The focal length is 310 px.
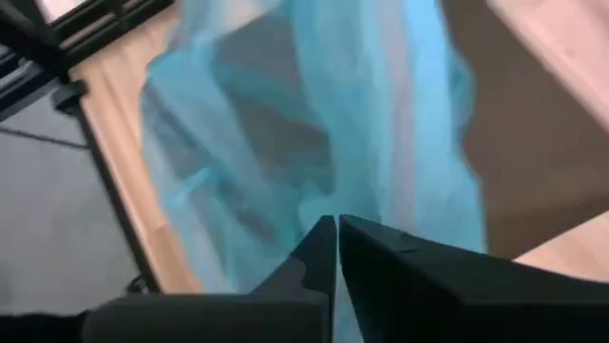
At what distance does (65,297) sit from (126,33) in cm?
116.6

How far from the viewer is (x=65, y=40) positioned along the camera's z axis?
18.90 inches

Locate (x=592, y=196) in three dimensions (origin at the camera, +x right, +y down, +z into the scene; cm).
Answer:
(32.4, 2.6, 34.4)

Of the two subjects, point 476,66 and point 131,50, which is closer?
point 476,66

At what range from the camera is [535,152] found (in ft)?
1.19

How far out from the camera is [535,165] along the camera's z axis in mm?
360

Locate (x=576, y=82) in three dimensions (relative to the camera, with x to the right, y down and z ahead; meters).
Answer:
(0.332, -0.112, 0.373)

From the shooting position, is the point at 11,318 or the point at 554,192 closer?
the point at 554,192

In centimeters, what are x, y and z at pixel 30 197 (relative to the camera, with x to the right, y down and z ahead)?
(-116.1, 10.2, 128.4)

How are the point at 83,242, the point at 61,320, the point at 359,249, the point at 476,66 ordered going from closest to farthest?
1. the point at 359,249
2. the point at 476,66
3. the point at 61,320
4. the point at 83,242

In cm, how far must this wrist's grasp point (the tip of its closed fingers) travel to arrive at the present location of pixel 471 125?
34.4

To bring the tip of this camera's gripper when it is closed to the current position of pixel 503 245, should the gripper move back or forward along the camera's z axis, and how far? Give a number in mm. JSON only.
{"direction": "forward", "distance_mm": 238}

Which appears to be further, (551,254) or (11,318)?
(11,318)

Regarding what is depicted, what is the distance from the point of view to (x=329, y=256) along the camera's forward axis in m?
0.07

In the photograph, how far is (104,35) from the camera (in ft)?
1.56

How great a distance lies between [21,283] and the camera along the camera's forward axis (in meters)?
1.21

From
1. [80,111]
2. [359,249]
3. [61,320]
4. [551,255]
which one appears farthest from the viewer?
[61,320]

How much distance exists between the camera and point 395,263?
69 mm

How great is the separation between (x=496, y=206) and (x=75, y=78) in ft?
2.06

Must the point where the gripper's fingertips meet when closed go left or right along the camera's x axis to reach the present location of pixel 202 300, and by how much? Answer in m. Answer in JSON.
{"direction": "left", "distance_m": 0.023}

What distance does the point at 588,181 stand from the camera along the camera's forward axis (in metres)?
0.35

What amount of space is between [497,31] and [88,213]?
1447mm

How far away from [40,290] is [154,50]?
1258 millimetres

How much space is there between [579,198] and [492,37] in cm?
22.4

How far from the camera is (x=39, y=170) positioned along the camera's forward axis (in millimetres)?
1306

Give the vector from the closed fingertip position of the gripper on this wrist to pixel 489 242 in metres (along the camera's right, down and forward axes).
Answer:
(0.200, 0.060, 0.241)

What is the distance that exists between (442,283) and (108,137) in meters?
0.52
